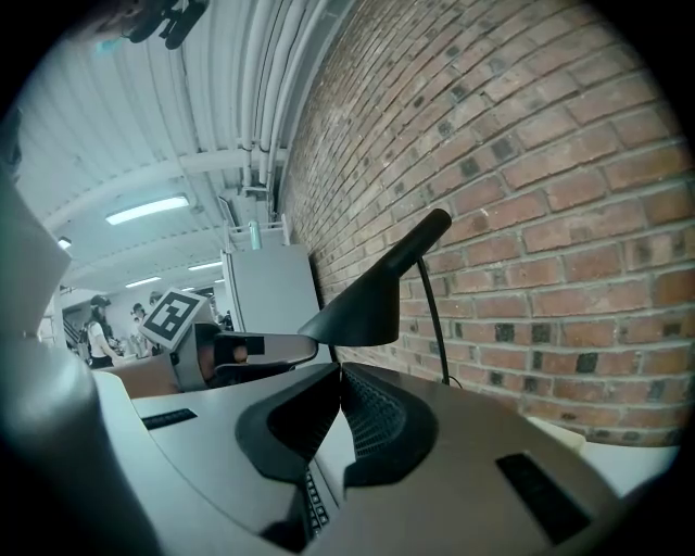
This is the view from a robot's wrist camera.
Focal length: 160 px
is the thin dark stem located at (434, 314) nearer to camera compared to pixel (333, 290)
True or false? true
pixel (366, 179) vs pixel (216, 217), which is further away pixel (216, 217)
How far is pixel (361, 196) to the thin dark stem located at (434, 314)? 19.9 in
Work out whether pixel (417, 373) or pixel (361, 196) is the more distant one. pixel (361, 196)
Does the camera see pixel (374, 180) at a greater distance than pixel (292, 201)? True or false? false
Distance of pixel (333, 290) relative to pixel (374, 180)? 24.9 in
